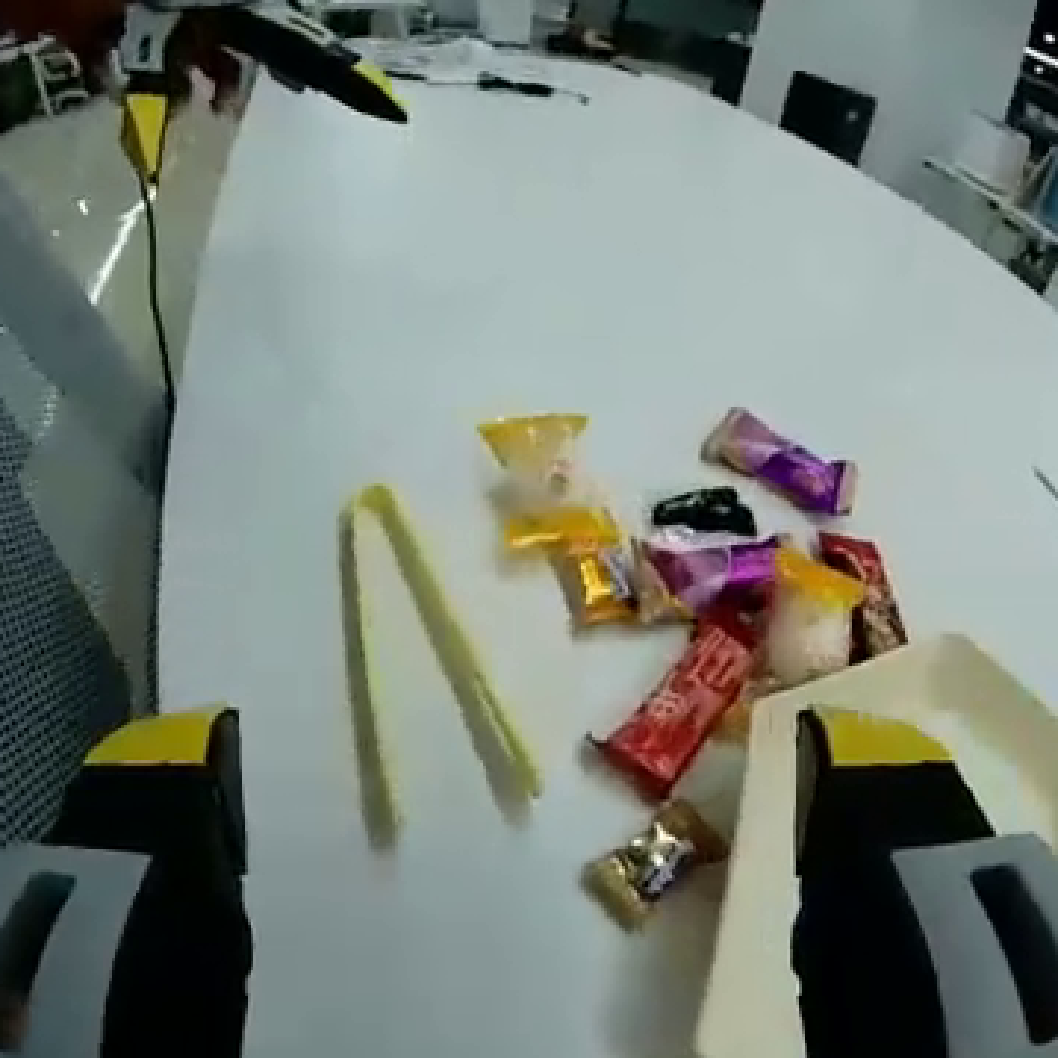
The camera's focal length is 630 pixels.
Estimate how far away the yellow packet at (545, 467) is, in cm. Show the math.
Actual size ≈ 5.8 cm
Endpoints: (534, 417), (563, 544)
Size in pixels = √((563 - 534)² + (544 - 417)²) = 130 px
Distance from the camera = focal length × actual size / size in pixels = 630 × 5.8 / 130 = 28.1 cm
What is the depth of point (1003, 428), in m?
0.410
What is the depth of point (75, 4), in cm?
23.9
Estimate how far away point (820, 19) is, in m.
2.213
